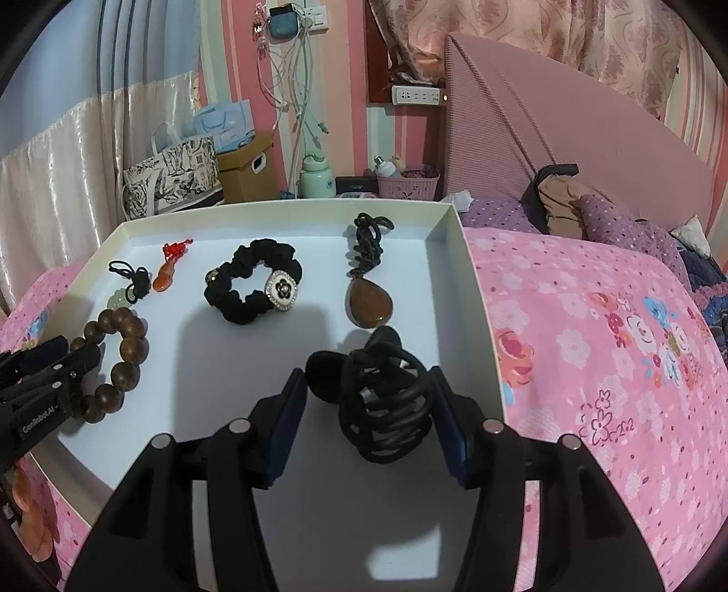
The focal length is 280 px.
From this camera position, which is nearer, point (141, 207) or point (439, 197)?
point (141, 207)

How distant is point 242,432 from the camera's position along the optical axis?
0.07 meters

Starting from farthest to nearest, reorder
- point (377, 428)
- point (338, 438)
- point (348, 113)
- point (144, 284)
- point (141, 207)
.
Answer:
1. point (348, 113)
2. point (141, 207)
3. point (144, 284)
4. point (338, 438)
5. point (377, 428)

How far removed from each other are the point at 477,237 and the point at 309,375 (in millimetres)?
173

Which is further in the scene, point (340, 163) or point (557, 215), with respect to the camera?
point (340, 163)

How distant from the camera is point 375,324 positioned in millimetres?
154

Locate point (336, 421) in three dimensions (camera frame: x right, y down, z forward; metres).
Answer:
(-0.014, 0.058, 0.123)

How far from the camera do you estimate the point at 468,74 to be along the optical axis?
0.55 m

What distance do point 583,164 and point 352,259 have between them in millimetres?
1000

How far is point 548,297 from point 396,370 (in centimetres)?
13.5

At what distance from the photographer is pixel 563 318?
0.483 ft

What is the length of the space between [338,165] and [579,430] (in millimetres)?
949

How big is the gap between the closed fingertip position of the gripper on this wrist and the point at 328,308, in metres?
0.05

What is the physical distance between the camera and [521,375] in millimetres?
128

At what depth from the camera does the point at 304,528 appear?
0.09 m

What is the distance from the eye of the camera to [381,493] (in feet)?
0.33

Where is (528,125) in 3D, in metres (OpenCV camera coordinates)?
(0.496, -0.523, 0.622)

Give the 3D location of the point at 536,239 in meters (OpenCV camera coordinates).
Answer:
(0.153, -0.053, 0.213)

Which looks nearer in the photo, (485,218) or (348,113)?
(485,218)

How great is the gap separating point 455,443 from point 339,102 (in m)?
0.92

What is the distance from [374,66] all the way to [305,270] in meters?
0.80

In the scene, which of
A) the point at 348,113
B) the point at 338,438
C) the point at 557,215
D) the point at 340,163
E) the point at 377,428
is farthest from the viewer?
the point at 340,163

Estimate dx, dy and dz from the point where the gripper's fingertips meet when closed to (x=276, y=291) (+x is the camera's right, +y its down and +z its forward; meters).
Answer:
(-0.053, -0.041, 0.030)

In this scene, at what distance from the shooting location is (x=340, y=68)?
0.63m

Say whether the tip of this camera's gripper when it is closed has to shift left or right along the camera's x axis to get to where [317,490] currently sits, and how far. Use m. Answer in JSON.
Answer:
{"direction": "left", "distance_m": 0.022}

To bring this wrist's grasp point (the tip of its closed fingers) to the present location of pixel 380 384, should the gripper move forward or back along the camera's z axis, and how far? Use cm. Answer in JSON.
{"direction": "back", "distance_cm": 4.1}

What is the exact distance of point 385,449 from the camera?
8.6 centimetres
